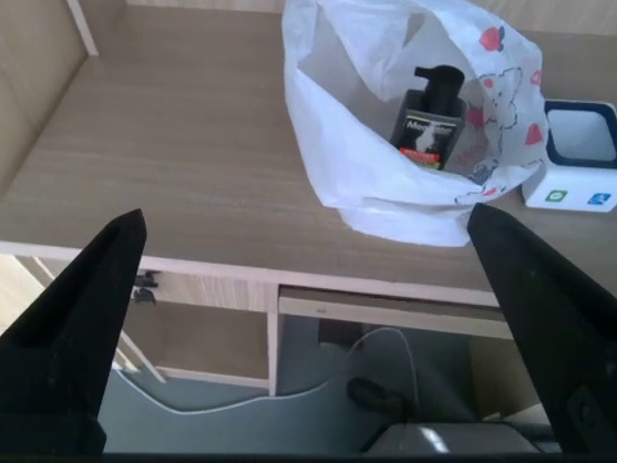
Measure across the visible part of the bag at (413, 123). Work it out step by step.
Actual span ≈ 25.7 cm
Edges: (292, 123), (548, 123)
Span in the image = 548 - 292 = 256 px
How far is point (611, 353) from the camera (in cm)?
7.8
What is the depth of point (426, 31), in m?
0.489
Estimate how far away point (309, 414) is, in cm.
101.8
